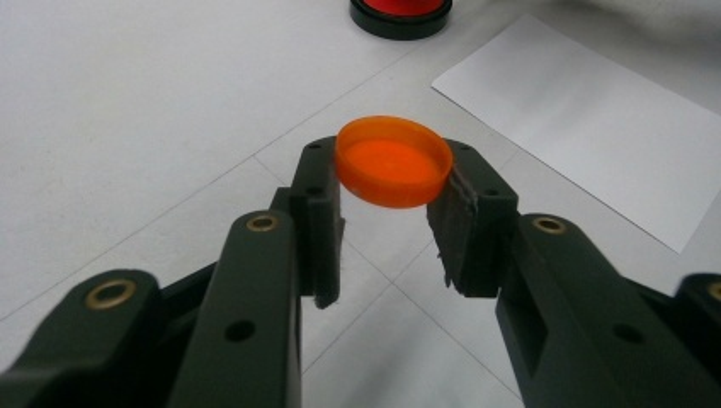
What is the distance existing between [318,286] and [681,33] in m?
0.311

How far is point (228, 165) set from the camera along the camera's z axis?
0.573ft

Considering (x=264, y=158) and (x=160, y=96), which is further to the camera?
(x=160, y=96)

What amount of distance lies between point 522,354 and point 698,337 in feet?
0.091

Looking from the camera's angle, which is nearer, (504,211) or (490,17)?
(504,211)

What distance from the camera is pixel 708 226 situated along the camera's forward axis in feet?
0.550

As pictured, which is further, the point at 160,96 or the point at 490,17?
the point at 490,17

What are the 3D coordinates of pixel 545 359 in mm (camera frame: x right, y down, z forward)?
(33, 27, 64)

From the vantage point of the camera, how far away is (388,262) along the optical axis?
15.2 cm

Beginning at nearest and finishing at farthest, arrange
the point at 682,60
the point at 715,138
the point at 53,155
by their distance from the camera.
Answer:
the point at 53,155 < the point at 715,138 < the point at 682,60

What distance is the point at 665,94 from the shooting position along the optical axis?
0.706 feet

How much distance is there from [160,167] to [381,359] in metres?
0.131

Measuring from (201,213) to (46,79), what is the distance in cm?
13.3

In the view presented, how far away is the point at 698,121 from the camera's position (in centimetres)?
20.4

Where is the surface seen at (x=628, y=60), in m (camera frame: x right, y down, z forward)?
(0.171, -0.091, 0.232)

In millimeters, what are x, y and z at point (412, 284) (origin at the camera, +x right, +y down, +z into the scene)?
(21, 33, 147)

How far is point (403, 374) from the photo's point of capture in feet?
0.422

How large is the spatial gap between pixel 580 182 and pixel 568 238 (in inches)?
4.89

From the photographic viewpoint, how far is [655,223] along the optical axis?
0.549ft

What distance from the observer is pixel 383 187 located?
0.094 m

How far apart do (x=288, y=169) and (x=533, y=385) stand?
136 millimetres

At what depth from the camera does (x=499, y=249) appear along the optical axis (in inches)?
3.38

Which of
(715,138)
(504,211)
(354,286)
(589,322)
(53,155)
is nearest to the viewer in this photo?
(589,322)
